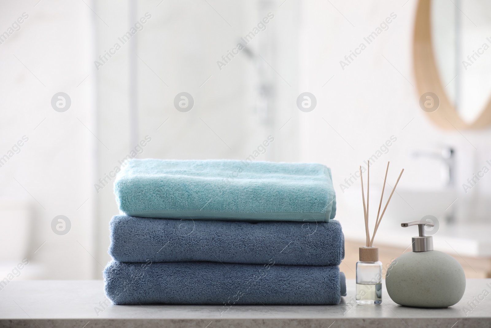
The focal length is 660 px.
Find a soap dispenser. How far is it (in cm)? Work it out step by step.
Location: (424, 275)
Edges: (401, 223), (450, 305)
Apparent size = √((450 - 401)² + (305 - 223)²) = 96 px
Physical size ≈ 13.2 cm
Depth = focal length · physical size / apparent size = 660 · 13.2 / 96 = 90.8 cm
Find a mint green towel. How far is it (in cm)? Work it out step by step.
Location: (226, 190)
Edges: (114, 186), (334, 194)
Apparent size = √((334 - 114)² + (194 - 186)²) = 220 px
Physical size ≈ 31.4 cm
Depth = focal length · physical size / apparent size = 660 · 31.4 / 220 = 94.2 cm
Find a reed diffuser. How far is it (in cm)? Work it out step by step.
Location: (371, 252)
Edges: (366, 304), (369, 160)
Apparent size = √((369 - 366)² + (304 - 160)²) = 144 px
Physical size ≈ 20.7 cm
Depth = focal length · physical size / apparent size = 660 · 20.7 / 144 = 94.9 cm
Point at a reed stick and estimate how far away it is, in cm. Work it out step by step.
Location: (368, 198)
Edges: (367, 245), (369, 160)
Apparent size = √((369 - 367)² + (245 - 160)²) = 85 px
Physical size ≈ 12.6 cm
Depth = focal length · physical size / apparent size = 660 · 12.6 / 85 = 97.8 cm
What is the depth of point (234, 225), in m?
0.949
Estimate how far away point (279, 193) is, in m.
0.939
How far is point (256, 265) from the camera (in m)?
0.946
